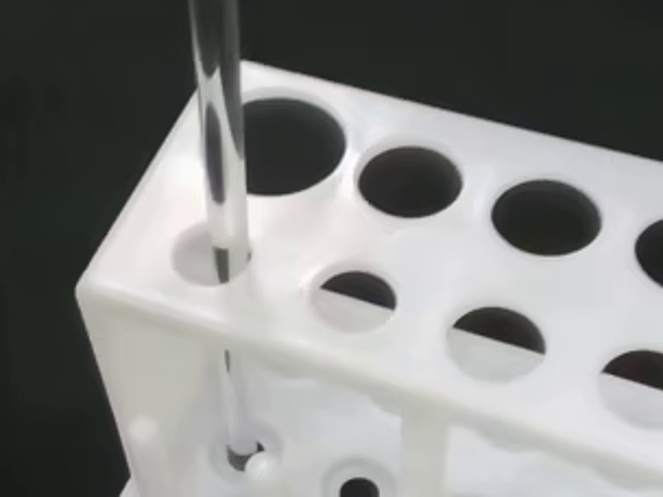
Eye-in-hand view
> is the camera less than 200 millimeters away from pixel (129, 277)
no
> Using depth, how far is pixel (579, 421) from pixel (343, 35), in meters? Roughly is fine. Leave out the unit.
0.22
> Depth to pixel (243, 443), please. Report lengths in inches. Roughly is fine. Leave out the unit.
13
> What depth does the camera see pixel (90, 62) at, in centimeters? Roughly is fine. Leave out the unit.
42
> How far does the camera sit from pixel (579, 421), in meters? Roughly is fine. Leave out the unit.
0.24
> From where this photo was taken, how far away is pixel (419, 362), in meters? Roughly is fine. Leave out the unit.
0.25
